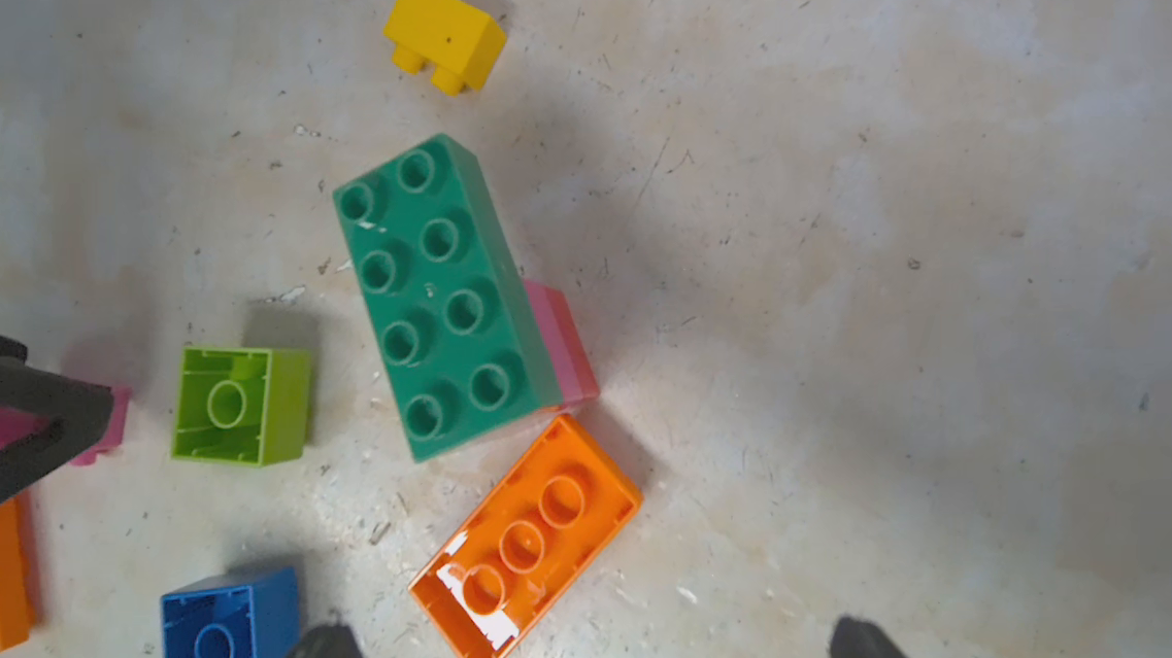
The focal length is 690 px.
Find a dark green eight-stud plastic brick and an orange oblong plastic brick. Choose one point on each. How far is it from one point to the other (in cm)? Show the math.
Dark green eight-stud plastic brick: pixel (445, 296), depth ≈ 15.5 cm
Orange oblong plastic brick: pixel (526, 546), depth ≈ 19.1 cm
Gap in the image plane ≈ 6.8 cm
Depth gap = 19.1 − 15.5 = 3.6 cm
Total distance = √(gap in the image plane² + depth gap²) = √(6.8² + 3.6²) = 7.7 cm
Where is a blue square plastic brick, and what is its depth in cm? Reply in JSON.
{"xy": [227, 636], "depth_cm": 19.5}
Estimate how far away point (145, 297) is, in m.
0.240
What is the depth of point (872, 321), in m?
0.185
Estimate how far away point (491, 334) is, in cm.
15.2
